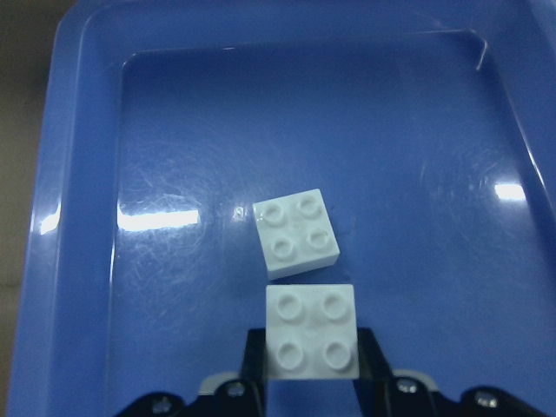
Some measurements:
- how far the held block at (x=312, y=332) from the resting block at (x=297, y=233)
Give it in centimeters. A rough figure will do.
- 5cm
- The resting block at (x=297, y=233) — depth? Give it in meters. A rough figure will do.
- 0.18m
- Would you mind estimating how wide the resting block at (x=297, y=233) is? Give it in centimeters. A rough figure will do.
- 3cm
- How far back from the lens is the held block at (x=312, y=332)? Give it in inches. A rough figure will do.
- 6in
